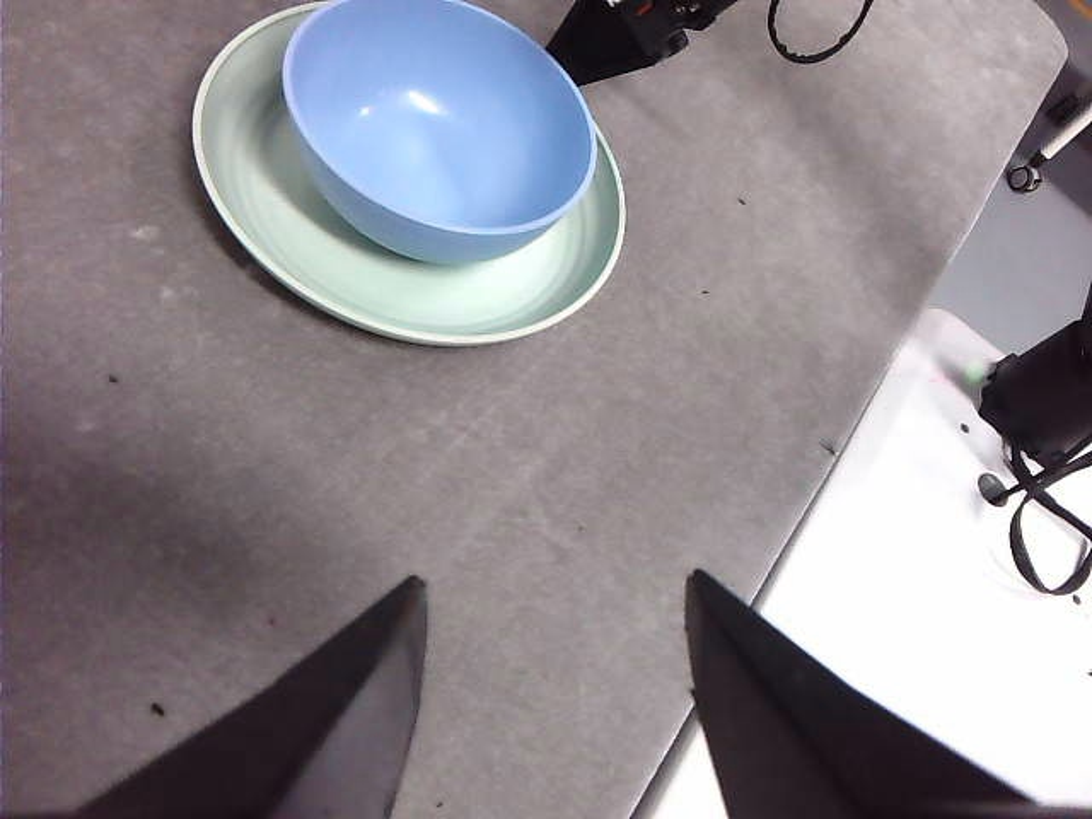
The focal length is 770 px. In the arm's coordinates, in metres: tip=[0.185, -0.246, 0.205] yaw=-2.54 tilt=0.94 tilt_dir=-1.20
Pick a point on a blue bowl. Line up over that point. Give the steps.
Blue bowl: pixel (435, 121)
Spot straight below the gripper: (405, 760)
Offset right in the image ~ -0.019 m (as if seen from straight overhead; perspective puts the point's pixel right of the landing spot)
Offset up in the image ~ 0.298 m
Image right, in the arm's axes = (cos(yaw), sin(yaw)) = (cos(-2.54), sin(-2.54)) = (-0.824, -0.566)
Image up, in the arm's axes = (-sin(yaw), cos(yaw)) = (0.566, -0.824)
Move = offset right * image right + offset up * image up = -0.019 * (-0.824, -0.566) + 0.298 * (0.566, -0.824) = (0.184, -0.235) m
New position = tip + move = (0.185, -0.246) + (0.184, -0.235) = (0.369, -0.481) m
Distance to move = sqrt(0.184**2 + (-0.235)**2) = 0.298 m
Lined up to begin with (within 0.02 m)? 0.298 >= 0.02, so no
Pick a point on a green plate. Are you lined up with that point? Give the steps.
Green plate: pixel (425, 299)
Spot straight below the gripper: (405, 760)
Offset right in the image ~ -0.013 m (as if seen from straight overhead; perspective puts the point's pixel right of the landing spot)
Offset up in the image ~ 0.192 m
Image right, in the arm's axes = (cos(yaw), sin(yaw)) = (cos(-2.54), sin(-2.54)) = (-0.824, -0.566)
Image up, in the arm's axes = (-sin(yaw), cos(yaw)) = (0.566, -0.824)
Move = offset right * image right + offset up * image up = -0.013 * (-0.824, -0.566) + 0.192 * (0.566, -0.824) = (0.119, -0.151) m
New position = tip + move = (0.185, -0.246) + (0.119, -0.151) = (0.304, -0.397) m
Distance to move = sqrt(0.119**2 + (-0.151)**2) = 0.192 m
Lined up (within 0.02 m)? 0.192 >= 0.02, so no
